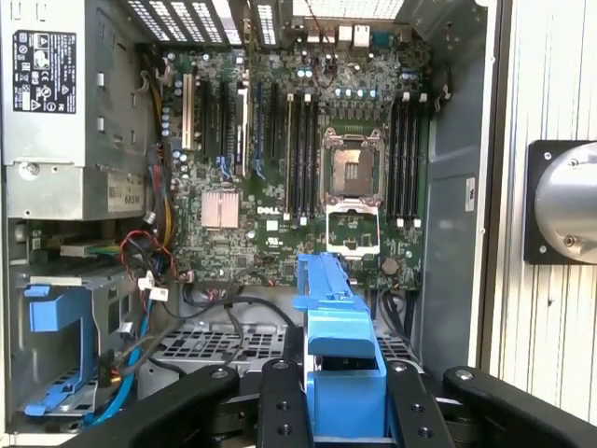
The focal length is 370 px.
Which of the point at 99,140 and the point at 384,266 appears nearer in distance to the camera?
the point at 99,140

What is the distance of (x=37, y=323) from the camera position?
319mm

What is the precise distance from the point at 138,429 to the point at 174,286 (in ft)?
1.270

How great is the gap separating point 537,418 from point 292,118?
0.402 meters

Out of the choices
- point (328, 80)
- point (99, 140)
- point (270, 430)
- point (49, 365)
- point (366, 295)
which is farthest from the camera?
point (366, 295)

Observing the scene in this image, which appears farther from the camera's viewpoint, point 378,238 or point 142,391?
point 378,238

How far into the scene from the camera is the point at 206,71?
1.455 ft

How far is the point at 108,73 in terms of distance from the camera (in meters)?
0.336

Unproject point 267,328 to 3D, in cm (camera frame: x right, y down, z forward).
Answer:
(-4.0, 12.8, 47.9)

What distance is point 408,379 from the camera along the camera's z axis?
0.108 m

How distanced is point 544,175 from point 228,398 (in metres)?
0.512

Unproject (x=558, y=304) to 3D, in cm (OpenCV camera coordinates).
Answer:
(35.6, 10.3, 50.0)

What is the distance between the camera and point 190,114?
0.433 meters

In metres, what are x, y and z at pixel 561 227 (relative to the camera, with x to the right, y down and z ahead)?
(0.327, -0.002, 0.454)

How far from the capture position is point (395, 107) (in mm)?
445

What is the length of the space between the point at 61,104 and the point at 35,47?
48mm

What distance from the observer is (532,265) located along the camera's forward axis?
0.495 meters

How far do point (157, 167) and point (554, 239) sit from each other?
48.7 cm

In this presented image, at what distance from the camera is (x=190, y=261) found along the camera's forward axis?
45.9cm

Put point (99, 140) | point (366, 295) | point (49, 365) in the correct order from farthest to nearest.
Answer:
point (366, 295), point (49, 365), point (99, 140)

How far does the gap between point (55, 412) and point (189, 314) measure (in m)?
0.173

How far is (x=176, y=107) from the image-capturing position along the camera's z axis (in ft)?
1.444

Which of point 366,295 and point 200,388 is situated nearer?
point 200,388
